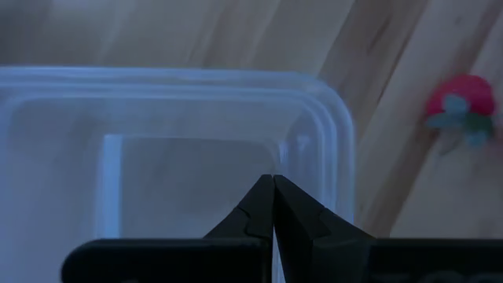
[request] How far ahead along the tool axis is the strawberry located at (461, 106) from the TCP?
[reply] ~62 mm
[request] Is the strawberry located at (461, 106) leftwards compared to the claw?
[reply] no
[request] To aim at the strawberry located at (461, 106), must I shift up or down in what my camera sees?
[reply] up
